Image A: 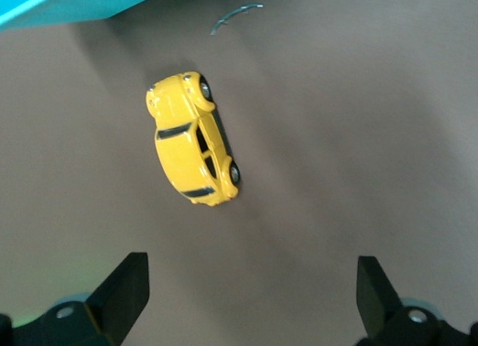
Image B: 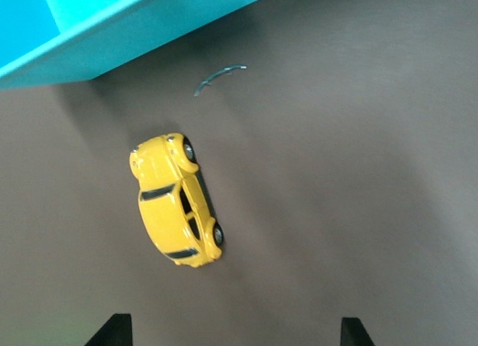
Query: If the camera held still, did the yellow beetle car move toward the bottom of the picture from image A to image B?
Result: yes
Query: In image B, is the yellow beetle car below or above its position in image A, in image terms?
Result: below
